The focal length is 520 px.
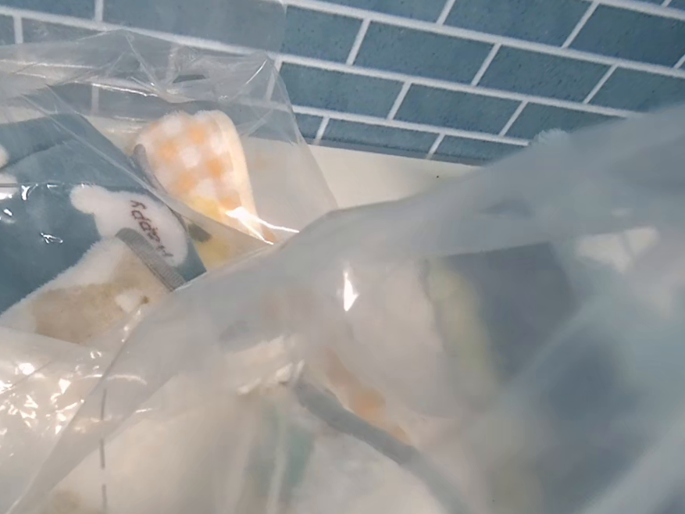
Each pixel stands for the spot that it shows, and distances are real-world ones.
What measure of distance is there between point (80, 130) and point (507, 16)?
1.161 feet

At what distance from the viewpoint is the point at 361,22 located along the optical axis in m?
0.460

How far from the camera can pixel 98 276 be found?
0.735ft

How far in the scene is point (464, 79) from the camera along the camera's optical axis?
0.528 meters

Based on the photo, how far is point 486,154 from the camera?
60.0 cm

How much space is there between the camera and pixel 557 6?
51.0 cm

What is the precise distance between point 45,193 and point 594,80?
0.498 meters

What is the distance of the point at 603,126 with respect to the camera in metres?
0.567

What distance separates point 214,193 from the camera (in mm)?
338

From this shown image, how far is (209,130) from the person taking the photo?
34.7 centimetres

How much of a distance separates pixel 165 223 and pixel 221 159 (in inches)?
2.94

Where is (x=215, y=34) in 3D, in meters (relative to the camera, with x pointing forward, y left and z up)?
(0.427, 0.101, 0.159)

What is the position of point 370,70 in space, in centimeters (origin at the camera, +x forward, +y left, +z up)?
(49.2, -1.6, 14.2)

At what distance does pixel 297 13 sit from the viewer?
438 millimetres

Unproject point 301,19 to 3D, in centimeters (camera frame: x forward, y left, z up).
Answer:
(44.2, 3.8, 16.6)

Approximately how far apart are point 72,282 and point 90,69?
253 millimetres
